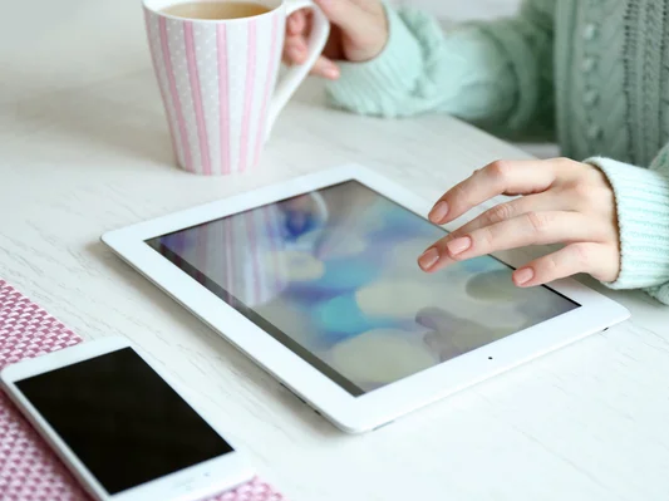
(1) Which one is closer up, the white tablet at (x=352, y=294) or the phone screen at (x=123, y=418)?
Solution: The phone screen.
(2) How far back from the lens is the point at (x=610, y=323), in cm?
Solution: 82.1 centimetres.
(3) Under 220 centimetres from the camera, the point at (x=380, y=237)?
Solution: Yes.
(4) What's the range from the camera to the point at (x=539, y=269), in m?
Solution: 0.828 metres.
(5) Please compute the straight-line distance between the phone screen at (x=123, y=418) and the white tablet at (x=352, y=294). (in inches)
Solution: 6.6 inches.
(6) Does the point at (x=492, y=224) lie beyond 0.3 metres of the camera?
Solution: Yes.
